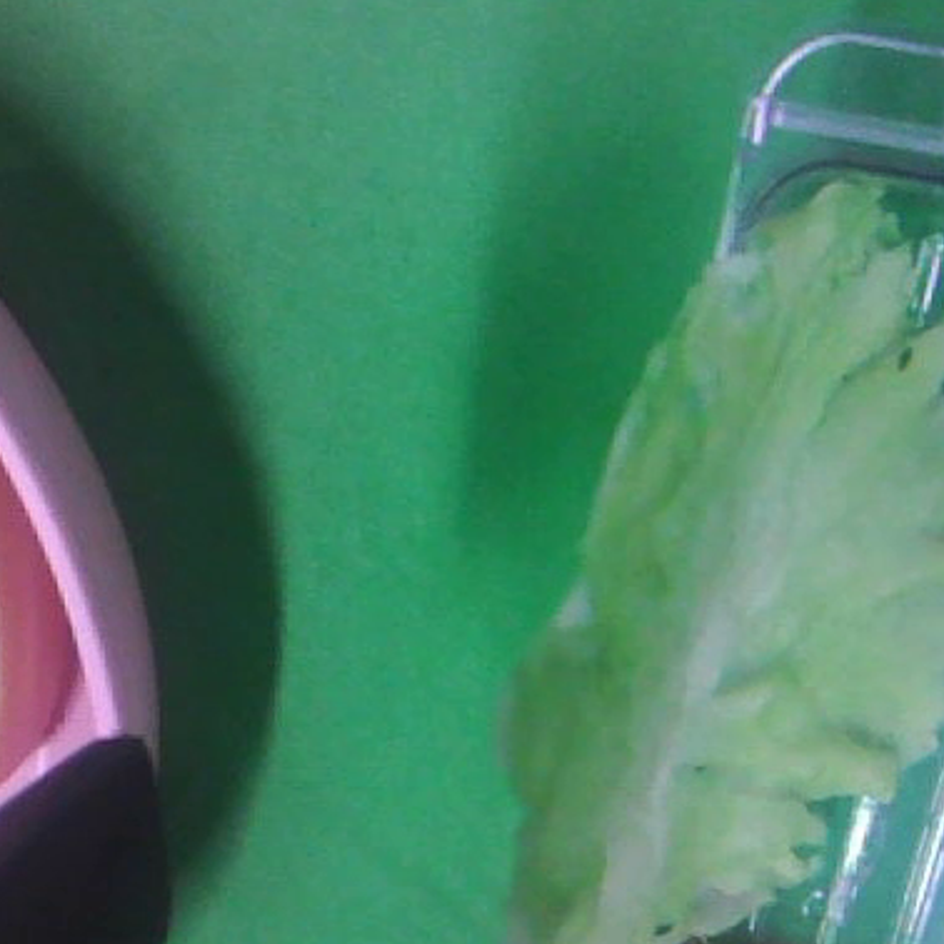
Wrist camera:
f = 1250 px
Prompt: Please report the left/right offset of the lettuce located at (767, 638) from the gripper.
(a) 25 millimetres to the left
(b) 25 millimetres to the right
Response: b

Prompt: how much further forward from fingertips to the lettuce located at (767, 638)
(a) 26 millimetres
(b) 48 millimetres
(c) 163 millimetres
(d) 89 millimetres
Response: b

